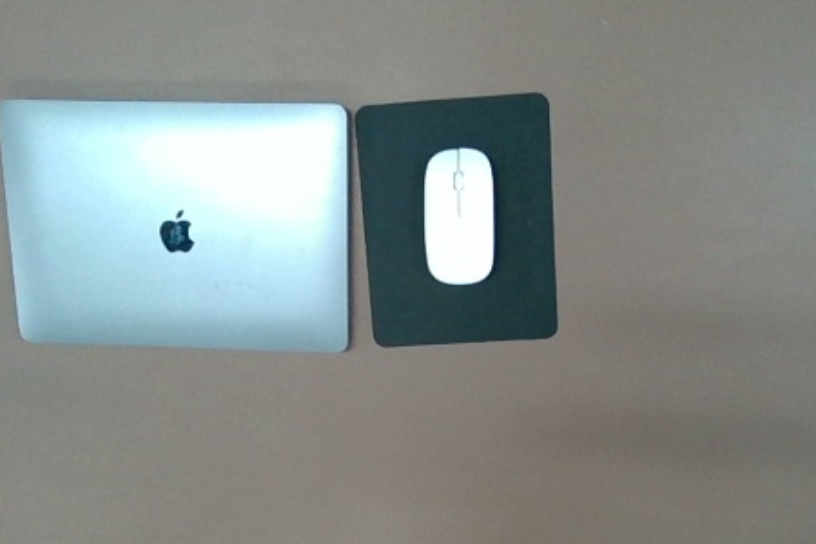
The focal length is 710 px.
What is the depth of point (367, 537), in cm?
67.2
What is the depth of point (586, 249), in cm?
61.0
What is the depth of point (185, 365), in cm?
64.6
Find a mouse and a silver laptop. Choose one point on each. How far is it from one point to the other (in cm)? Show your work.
Mouse: at (459, 176), depth ≈ 58.6 cm
Silver laptop: at (178, 225), depth ≈ 61.5 cm
Gap across the image ≈ 24.9 cm
Depth gap = 61.5 - 58.6 = 2.9 cm
Distance = sqrt(gap across the image^2 + depth gap^2) = sqrt(24.9^2 + 2.9^2) = 25.1 cm
